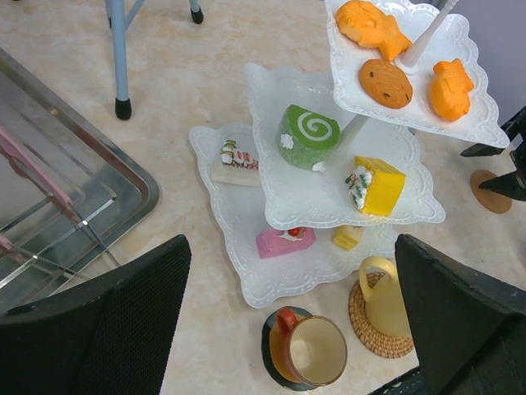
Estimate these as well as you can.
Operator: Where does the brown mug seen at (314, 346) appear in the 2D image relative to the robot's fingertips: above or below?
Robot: below
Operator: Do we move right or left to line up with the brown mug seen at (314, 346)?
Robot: right
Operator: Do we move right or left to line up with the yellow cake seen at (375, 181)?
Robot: right
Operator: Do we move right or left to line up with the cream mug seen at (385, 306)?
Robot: right
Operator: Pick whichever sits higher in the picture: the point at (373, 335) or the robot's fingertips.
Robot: the robot's fingertips
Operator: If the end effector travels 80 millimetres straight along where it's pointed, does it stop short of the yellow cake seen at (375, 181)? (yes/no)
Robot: yes
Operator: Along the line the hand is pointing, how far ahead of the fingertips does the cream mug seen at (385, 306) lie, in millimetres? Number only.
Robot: 80
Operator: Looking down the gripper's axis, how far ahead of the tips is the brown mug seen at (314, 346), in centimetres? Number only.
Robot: 3.4
